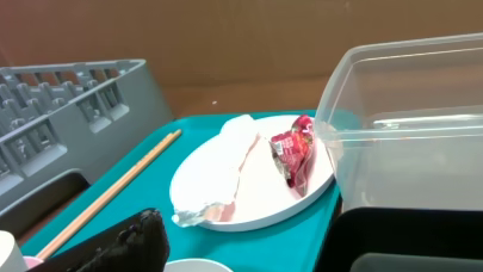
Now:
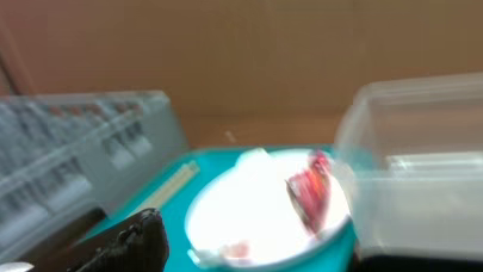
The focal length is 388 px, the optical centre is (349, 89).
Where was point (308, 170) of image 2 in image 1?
[292, 131]
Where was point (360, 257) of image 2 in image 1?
[342, 211]
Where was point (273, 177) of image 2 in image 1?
[257, 140]
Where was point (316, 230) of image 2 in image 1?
[299, 189]
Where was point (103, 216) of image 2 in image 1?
[85, 184]
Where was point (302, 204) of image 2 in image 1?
[285, 165]
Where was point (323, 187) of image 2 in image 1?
[307, 148]
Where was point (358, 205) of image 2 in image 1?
[341, 163]
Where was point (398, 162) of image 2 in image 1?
[383, 122]
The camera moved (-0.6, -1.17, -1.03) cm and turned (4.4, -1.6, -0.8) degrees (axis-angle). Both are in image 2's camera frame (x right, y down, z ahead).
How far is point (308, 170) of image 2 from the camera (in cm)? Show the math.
Same point in image 1: (292, 131)
Lens distortion: small
Without the rotation = (292, 131) rotated by (-4.4, 1.6, 0.8) degrees = (302, 161)
Shift in y = 161 - 170 = -9 px, too small to triangulate
Estimated depth ~ 47.1 cm
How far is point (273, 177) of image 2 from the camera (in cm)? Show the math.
Same point in image 1: (257, 140)
Lens distortion: small
Without the rotation = (257, 140) rotated by (-4.4, 1.6, 0.8) degrees = (266, 169)
Shift in y = 169 - 177 = -8 px, too small to triangulate
Estimated depth ~ 49.4 cm
